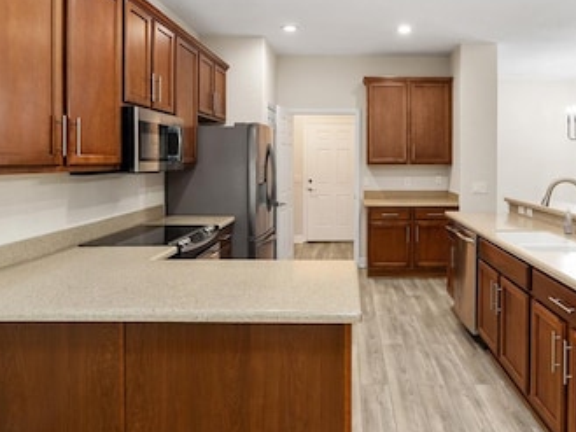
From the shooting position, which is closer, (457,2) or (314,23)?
(457,2)

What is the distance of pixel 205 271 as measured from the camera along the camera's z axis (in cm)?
223

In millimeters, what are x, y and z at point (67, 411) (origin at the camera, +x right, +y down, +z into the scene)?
(-718, 645, 1852)

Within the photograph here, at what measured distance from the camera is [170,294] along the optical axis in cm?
189

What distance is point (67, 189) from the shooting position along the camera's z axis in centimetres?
304

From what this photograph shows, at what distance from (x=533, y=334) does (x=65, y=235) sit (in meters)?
2.62

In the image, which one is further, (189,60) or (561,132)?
(561,132)

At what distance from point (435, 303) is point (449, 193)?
1.84 m

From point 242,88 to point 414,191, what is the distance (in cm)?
253

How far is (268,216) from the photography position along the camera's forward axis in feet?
15.3

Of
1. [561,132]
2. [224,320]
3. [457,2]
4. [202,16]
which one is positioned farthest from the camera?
[561,132]

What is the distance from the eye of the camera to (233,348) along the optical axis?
1757mm

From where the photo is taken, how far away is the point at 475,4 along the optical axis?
374 centimetres

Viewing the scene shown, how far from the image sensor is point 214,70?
4689 millimetres

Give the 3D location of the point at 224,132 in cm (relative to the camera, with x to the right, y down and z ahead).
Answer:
(-51, -73, 418)

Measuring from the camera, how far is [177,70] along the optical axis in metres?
3.71

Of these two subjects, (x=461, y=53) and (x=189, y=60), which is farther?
(x=461, y=53)

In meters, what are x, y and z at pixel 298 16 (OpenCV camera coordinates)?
(0.11, -1.85, 4.35)

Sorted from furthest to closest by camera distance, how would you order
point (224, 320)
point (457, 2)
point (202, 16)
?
point (202, 16) > point (457, 2) > point (224, 320)

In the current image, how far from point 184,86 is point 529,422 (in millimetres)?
3270

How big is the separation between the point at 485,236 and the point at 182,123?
2.36 metres

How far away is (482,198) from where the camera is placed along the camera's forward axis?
17.6 feet

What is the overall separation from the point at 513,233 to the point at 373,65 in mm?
3488
